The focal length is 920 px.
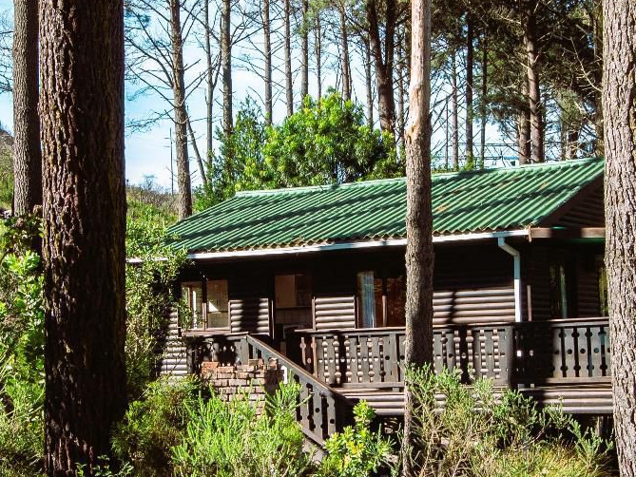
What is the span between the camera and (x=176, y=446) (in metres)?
6.69

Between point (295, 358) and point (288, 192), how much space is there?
6.27 meters

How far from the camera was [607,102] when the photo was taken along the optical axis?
6.63 meters

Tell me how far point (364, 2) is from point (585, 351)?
1525 centimetres

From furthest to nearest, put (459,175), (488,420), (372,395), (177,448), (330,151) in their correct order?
(330,151)
(459,175)
(372,395)
(488,420)
(177,448)

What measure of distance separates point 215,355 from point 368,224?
3512mm

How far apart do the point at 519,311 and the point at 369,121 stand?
14.6 meters

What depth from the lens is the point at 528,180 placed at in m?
15.9

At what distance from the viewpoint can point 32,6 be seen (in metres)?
14.0

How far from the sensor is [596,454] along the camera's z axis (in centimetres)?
952

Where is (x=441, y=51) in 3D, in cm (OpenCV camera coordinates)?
(360, -542, 2641)

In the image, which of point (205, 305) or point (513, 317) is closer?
point (513, 317)

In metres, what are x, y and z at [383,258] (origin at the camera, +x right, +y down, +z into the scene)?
(1.23, 0.38, 16.93)

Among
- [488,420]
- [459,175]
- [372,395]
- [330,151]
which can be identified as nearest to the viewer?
[488,420]

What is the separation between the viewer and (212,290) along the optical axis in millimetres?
19978

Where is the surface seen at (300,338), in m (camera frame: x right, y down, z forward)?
(-0.24, 1.66, 15.49)

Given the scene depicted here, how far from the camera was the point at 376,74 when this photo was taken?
25084 millimetres

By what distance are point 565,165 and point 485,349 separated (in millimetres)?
4852

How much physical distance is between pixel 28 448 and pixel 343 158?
18.2 metres

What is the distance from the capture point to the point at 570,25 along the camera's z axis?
2123cm

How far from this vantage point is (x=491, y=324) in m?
12.7

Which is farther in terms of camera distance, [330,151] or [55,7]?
[330,151]

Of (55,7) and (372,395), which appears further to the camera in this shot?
(372,395)
